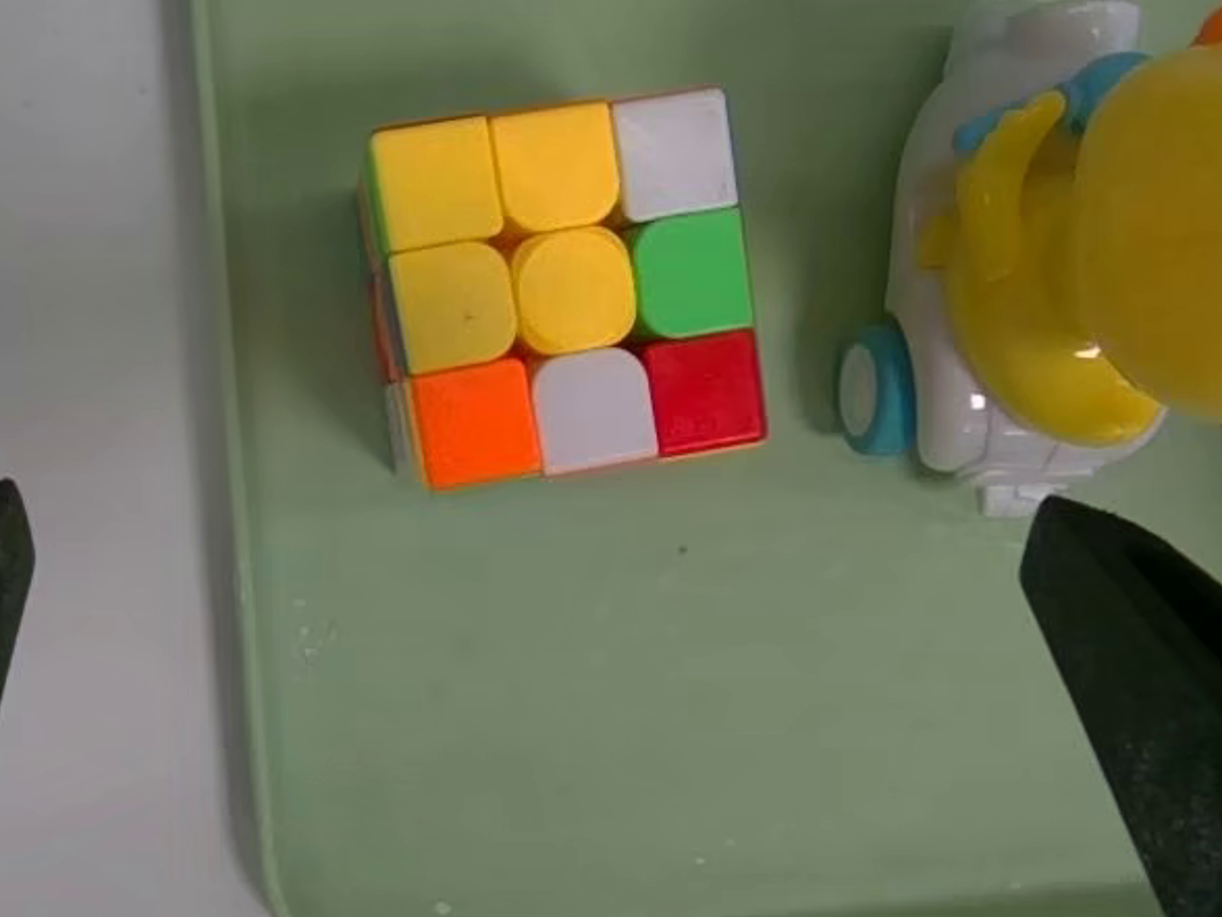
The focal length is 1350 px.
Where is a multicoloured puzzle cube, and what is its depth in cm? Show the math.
Pixel: (555, 229)
Edges: (536, 109), (582, 470)
Size in the image = sqrt((582 - 536)**2 + (470 - 109)**2) = 364 px
Real size ~ 5.5 cm
Depth = focal length * real size / size in the image = 1350 * 5.5 / 364 = 20.4 cm
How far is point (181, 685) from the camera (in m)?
0.266
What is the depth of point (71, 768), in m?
0.265
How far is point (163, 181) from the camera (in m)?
0.255
